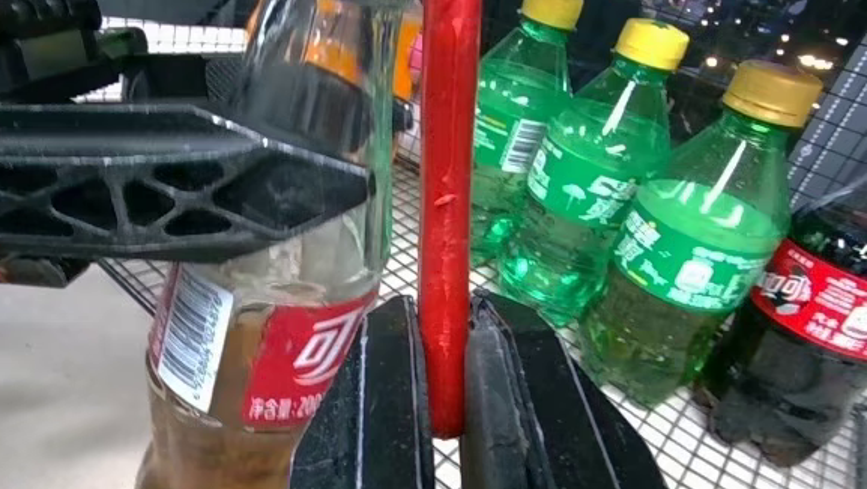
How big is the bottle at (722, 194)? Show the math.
Real size ≈ 16.0 cm
Edges: (605, 381), (800, 72)
Size in pixels = √((800 − 605)² + (381 − 72)²) = 365 px
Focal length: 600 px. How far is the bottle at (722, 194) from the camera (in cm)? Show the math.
Depth = focal length × real size / size in pixels = 600 × 16.0 / 365 = 26.3 cm
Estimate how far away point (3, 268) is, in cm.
11.8
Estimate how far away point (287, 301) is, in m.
0.127
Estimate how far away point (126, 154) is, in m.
0.098
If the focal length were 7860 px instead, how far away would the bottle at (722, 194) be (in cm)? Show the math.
Depth = focal length × real size / size in pixels = 7860 × 16.0 / 365 = 344.5 cm
